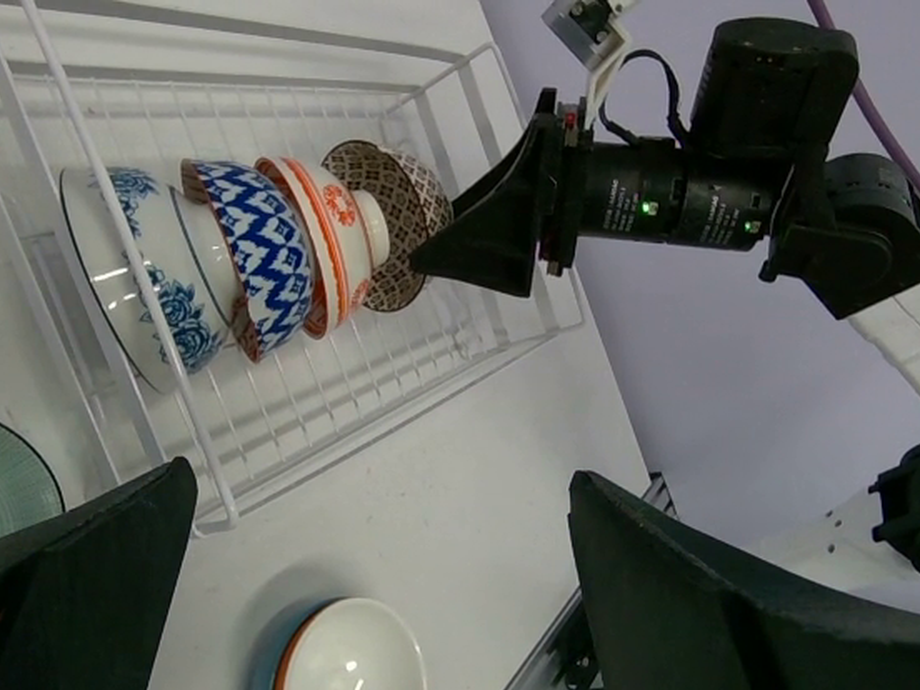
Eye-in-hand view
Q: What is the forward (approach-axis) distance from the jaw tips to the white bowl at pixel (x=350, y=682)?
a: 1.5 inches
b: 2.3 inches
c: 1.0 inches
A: b
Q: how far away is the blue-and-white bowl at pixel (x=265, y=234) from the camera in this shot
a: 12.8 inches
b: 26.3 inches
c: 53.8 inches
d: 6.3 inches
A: a
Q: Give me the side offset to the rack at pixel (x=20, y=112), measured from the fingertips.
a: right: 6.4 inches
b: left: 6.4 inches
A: b
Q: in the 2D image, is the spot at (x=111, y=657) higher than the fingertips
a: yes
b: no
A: b
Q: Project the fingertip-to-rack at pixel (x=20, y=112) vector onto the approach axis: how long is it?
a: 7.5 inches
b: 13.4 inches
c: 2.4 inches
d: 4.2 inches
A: a
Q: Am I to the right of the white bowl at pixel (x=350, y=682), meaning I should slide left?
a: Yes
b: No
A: a
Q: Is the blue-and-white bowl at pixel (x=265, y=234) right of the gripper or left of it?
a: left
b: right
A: a
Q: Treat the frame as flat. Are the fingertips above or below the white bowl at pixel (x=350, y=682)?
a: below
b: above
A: b
